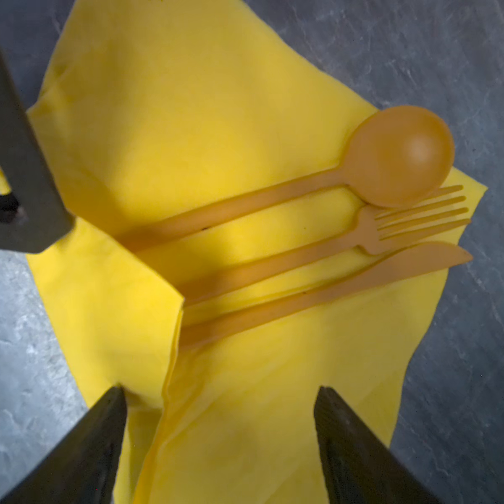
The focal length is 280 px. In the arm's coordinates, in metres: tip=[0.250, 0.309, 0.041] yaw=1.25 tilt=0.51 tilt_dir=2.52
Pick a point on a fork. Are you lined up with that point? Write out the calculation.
Fork: pixel (381, 235)
Going straight down, the gripper lands at: (206, 370)
Error right in the image ≈ 0.083 m
Error up in the image ≈ 0.055 m
Image right, in the arm's axes = (cos(yaw), sin(yaw)) = (cos(1.25), sin(1.25)) = (0.315, 0.949)
Image up, in the arm's axes = (-sin(yaw), cos(yaw)) = (-0.949, 0.315)
Move = error right * image right + error up * image up = 0.083 * (0.315, 0.949) + 0.055 * (-0.949, 0.315) = (-0.026, 0.096) m
Goal = tip + move = (0.250, 0.309) + (-0.026, 0.096) = (0.224, 0.405) m
Length of the move = sqrt((-0.026)^2 + 0.096^2) = 0.099 m
Lined up (within 0.02 m)? 0.099 >= 0.02, so no
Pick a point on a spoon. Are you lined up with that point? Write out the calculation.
Spoon: pixel (395, 165)
Going straight down, the gripper lands at: (206, 370)
Error right in the image ≈ 0.083 m
Error up in the image ≈ 0.083 m
Image right, in the arm's axes = (cos(yaw), sin(yaw)) = (cos(1.25), sin(1.25)) = (0.315, 0.949)
Image up, in the arm's axes = (-sin(yaw), cos(yaw)) = (-0.949, 0.315)
Move = error right * image right + error up * image up = 0.083 * (0.315, 0.949) + 0.083 * (-0.949, 0.315) = (-0.053, 0.105) m
Goal = tip + move = (0.250, 0.309) + (-0.053, 0.105) = (0.197, 0.414) m
Length of the move = sqrt((-0.053)^2 + 0.105^2) = 0.118 m
Lined up (within 0.02 m)? 0.118 >= 0.02, so no
